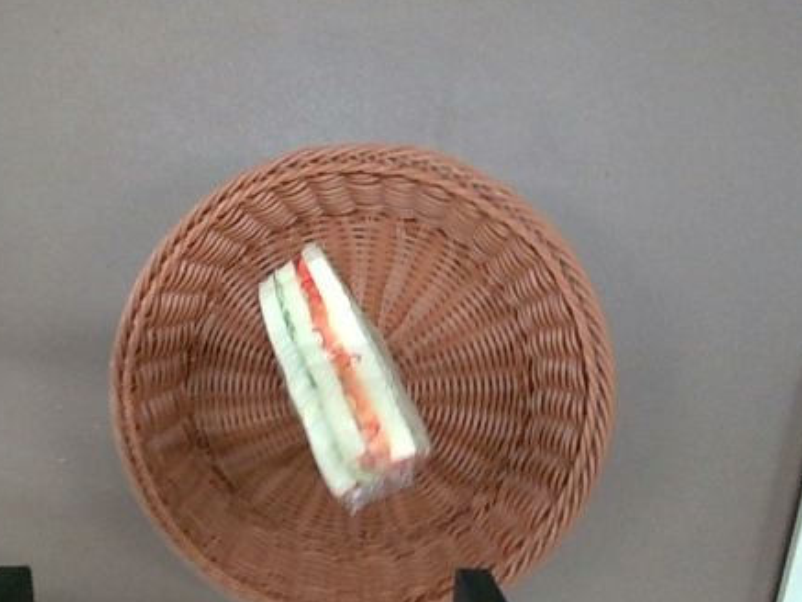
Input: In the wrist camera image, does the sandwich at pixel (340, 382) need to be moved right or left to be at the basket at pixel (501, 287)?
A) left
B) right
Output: B
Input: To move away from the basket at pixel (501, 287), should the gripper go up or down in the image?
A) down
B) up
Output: A
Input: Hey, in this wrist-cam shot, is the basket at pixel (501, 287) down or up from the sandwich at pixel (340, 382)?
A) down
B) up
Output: B
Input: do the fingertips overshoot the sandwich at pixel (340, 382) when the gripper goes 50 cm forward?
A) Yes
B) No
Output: A
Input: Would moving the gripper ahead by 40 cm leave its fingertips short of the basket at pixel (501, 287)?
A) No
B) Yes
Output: A
